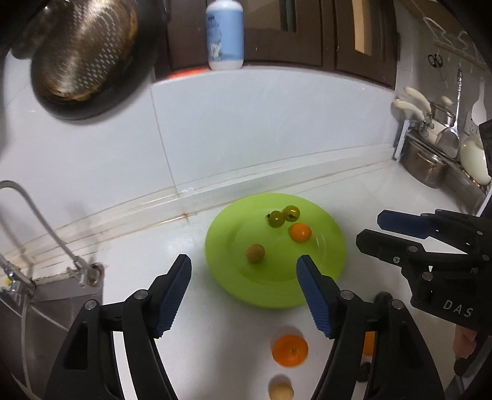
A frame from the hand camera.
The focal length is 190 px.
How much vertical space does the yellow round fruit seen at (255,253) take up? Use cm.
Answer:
2.7 cm
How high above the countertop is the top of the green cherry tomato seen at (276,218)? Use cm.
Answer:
2.8 cm
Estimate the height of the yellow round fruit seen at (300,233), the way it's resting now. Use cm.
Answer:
3.1 cm
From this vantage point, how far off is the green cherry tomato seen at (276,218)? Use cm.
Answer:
30.3 cm
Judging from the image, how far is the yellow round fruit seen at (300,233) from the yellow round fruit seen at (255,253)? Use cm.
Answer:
7.6 cm
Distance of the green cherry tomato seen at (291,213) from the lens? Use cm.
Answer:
30.9 cm
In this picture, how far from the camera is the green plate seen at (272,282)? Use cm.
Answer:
24.0 cm
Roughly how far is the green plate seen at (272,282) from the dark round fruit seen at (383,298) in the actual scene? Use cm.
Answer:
16.4 cm
